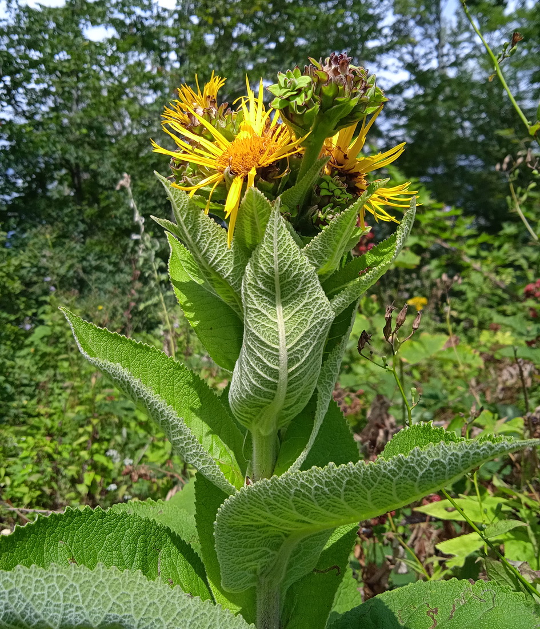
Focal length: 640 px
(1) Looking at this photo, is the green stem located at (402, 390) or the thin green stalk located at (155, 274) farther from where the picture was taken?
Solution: the thin green stalk
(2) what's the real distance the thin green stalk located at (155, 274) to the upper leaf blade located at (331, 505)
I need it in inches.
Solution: 21.3 inches
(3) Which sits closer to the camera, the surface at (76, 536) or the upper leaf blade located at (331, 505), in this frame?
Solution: the upper leaf blade located at (331, 505)
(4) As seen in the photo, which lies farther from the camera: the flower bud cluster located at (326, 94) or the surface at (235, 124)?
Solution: the surface at (235, 124)
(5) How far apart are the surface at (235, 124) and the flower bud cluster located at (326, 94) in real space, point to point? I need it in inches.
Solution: 2.4 inches
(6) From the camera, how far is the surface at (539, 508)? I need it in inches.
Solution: 19.9 inches
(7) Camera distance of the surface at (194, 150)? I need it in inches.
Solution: 11.8 inches
